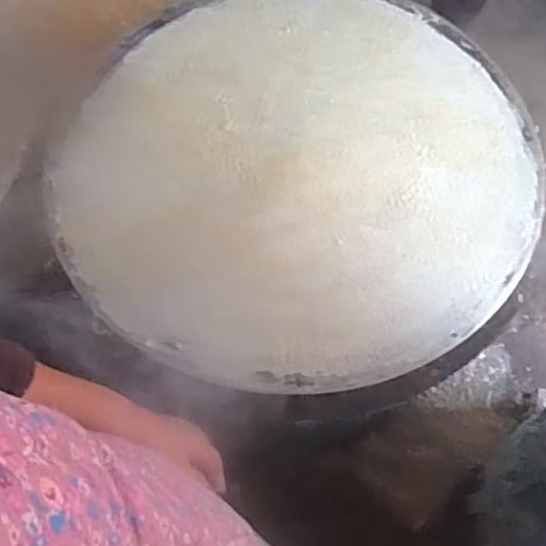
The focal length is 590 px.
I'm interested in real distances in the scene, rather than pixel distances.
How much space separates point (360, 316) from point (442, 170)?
0.224 meters

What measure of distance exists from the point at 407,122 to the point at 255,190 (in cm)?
22.0

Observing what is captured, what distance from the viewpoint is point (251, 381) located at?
25.08 inches

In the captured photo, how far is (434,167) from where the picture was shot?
737mm

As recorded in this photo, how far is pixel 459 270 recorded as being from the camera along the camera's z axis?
679 millimetres

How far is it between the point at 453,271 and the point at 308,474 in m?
0.665

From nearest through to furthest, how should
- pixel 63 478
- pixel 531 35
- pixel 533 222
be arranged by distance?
pixel 63 478, pixel 533 222, pixel 531 35

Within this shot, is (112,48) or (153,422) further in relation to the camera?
(112,48)

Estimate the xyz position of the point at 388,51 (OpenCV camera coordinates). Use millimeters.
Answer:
(163, -310, 828)

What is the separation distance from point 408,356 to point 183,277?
0.897 ft

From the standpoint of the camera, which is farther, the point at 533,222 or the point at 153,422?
the point at 533,222

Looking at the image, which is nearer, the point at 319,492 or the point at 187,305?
the point at 187,305

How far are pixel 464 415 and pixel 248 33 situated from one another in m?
0.817

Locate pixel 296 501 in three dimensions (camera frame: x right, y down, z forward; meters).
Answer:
(0.050, 0.467, 1.177)

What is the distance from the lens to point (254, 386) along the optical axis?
636 millimetres

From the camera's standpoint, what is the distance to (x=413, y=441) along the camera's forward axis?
1.168 meters

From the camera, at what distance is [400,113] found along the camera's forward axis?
0.767 m

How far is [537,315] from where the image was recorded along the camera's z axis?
4.595ft

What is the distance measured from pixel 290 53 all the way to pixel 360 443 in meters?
0.762

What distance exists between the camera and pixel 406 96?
78.3 cm

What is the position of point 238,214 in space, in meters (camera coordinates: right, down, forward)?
(-0.041, -0.070, 0.715)

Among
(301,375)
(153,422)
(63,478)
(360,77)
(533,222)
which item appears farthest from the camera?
(360,77)

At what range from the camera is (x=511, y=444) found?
43.69 inches
